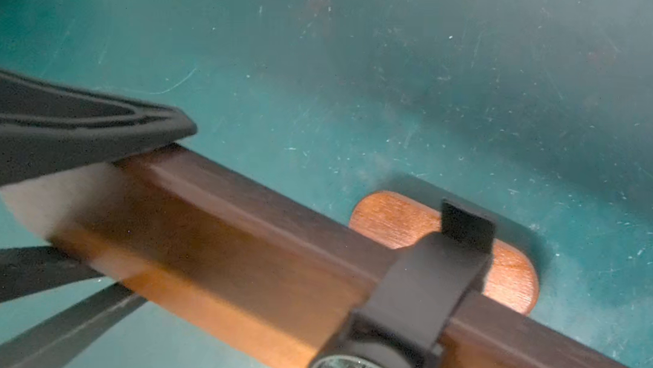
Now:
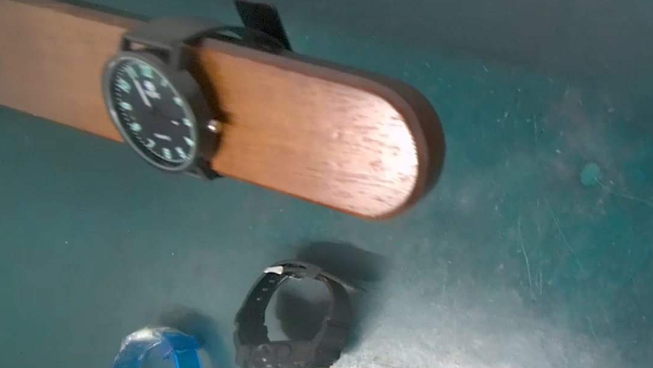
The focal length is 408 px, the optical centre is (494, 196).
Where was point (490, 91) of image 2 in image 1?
[625, 223]
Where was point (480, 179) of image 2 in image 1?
[600, 318]
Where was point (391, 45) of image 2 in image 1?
[520, 144]
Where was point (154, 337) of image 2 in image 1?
out of view
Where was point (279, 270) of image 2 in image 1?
out of view
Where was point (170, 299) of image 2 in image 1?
out of view
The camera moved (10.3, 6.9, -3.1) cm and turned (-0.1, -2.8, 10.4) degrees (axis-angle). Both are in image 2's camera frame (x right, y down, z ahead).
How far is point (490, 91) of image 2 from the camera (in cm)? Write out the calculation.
Same point in image 1: (625, 223)
Lens distortion: small, but non-square pixels can throw off triangulation
Estimated depth ≈ 29.3 cm
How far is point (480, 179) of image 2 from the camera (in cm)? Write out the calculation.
Same point in image 1: (600, 318)
Lens distortion: small, but non-square pixels can throw off triangulation
Estimated depth ≈ 29.0 cm
